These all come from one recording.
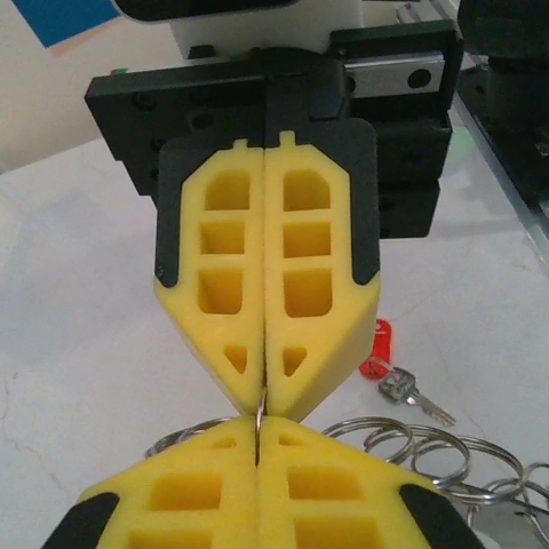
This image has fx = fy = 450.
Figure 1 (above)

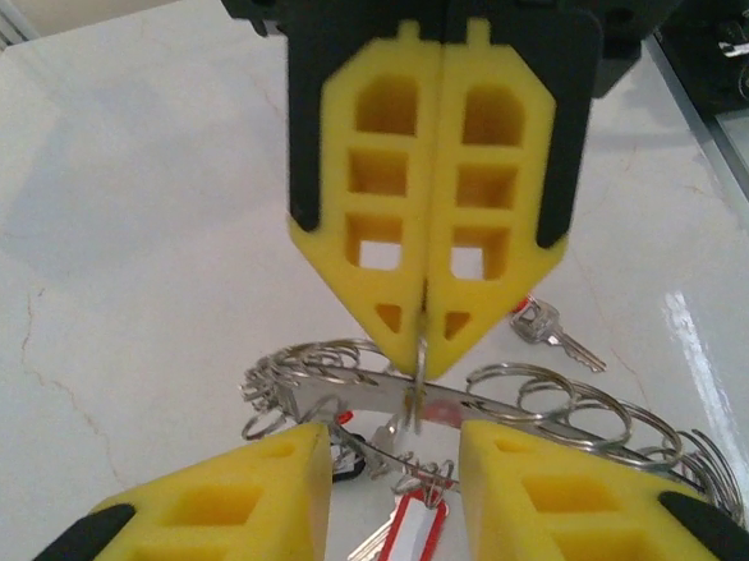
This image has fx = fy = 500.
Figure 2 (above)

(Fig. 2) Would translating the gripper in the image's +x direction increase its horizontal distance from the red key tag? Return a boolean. False
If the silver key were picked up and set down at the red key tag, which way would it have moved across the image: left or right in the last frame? Left
